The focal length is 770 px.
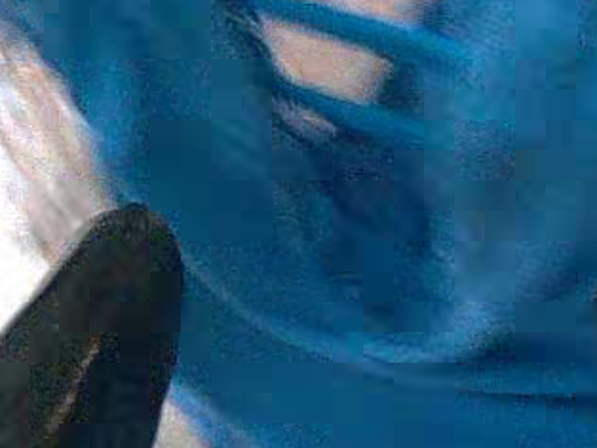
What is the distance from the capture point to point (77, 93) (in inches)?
8.37

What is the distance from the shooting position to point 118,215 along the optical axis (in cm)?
9.7

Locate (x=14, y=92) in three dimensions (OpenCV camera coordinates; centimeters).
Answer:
(-37.7, -17.4, 104.8)

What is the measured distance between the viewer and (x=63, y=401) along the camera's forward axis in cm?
6.3

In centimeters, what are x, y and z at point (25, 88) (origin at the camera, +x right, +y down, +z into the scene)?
(-36.4, -17.9, 105.3)

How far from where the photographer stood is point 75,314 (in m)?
0.07

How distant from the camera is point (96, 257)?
0.09m

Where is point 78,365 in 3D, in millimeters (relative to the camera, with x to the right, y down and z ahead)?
(-19, 12, 66)

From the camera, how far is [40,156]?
39.22 inches

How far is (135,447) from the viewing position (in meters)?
0.08

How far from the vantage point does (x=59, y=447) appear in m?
0.06

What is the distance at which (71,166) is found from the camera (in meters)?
0.99
